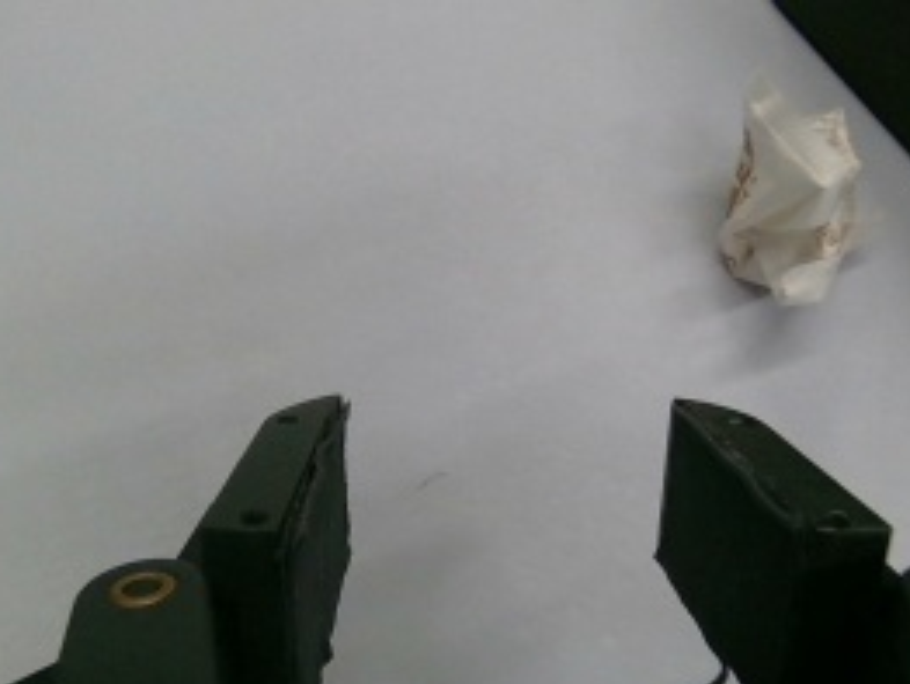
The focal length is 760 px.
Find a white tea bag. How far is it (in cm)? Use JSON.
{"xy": [786, 241], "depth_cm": 15.2}
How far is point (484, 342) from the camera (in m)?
0.16
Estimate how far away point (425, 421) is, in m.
0.15
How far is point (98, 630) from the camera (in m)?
0.06
